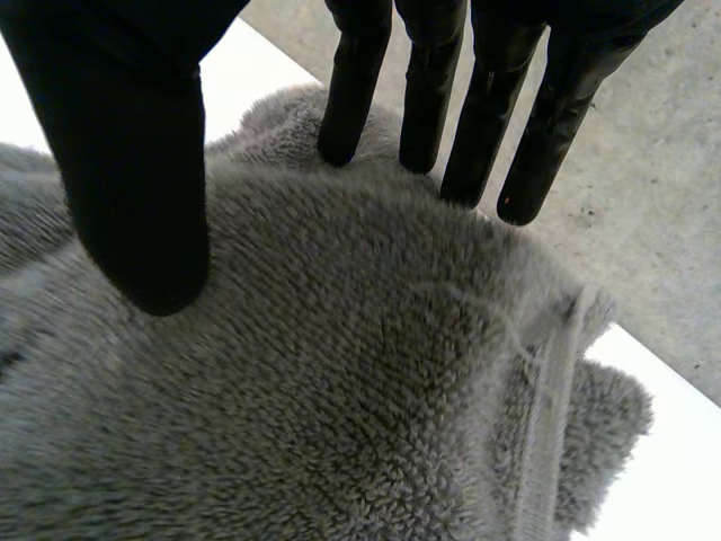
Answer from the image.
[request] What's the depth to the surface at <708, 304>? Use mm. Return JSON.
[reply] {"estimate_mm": 453}
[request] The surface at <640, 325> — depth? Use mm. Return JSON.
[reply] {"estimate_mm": 490}
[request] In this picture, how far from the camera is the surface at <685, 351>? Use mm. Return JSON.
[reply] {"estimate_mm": 470}
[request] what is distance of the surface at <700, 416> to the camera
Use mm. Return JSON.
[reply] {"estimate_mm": 408}
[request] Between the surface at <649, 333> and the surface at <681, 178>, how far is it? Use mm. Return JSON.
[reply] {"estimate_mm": 168}
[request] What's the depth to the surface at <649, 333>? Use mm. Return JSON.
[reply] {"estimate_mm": 486}
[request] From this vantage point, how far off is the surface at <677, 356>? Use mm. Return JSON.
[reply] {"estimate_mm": 475}
